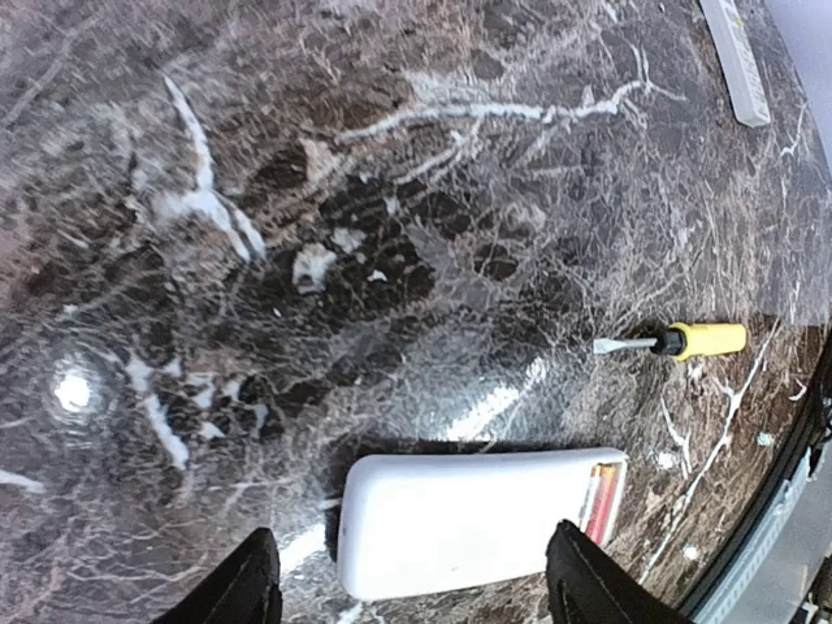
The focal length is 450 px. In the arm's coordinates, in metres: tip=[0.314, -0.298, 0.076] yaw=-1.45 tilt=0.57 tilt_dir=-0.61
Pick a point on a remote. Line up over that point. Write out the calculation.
Remote: pixel (475, 521)
Spot straight below the gripper: (363, 490)
Offset right in the image ~ 0.040 m
Offset up in the image ~ -0.020 m
Image right, in the arm's axes = (cos(yaw), sin(yaw)) = (cos(-1.45), sin(-1.45)) = (0.121, -0.993)
Image up, in the arm's axes = (-sin(yaw), cos(yaw)) = (0.993, 0.121)
Move = offset right * image right + offset up * image up = 0.040 * (0.121, -0.993) + (-0.020) * (0.993, 0.121) = (-0.015, -0.042) m
New position = tip + move = (0.314, -0.298) + (-0.015, -0.042) = (0.299, -0.340) m
Length of the move = sqrt((-0.015)**2 + (-0.042)**2) = 0.045 m
Already lined up (within 0.02 m)? 0.045 >= 0.02, so no
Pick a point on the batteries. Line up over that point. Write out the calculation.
Batteries: pixel (599, 501)
Spot straight below the gripper: (363, 490)
Offset right in the image ~ 0.114 m
Offset up in the image ~ -0.034 m
Image right, in the arm's axes = (cos(yaw), sin(yaw)) = (cos(-1.45), sin(-1.45)) = (0.121, -0.993)
Image up, in the arm's axes = (-sin(yaw), cos(yaw)) = (0.993, 0.121)
Move = offset right * image right + offset up * image up = 0.114 * (0.121, -0.993) + (-0.034) * (0.993, 0.121) = (-0.020, -0.117) m
New position = tip + move = (0.314, -0.298) + (-0.020, -0.117) = (0.294, -0.415) m
Length of the move = sqrt((-0.020)**2 + (-0.117)**2) = 0.119 m
Already lined up (within 0.02 m)? 0.119 >= 0.02, so no
